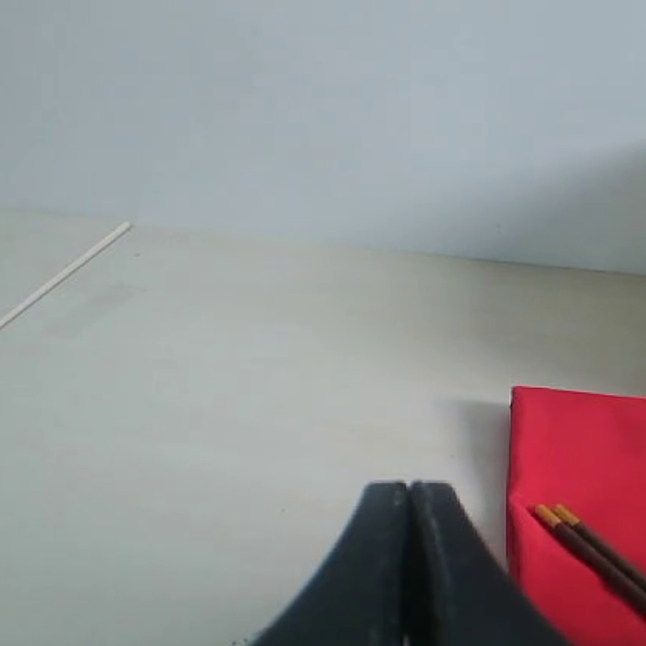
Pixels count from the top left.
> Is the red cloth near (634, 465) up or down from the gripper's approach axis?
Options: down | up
down
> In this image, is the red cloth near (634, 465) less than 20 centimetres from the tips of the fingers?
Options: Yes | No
No
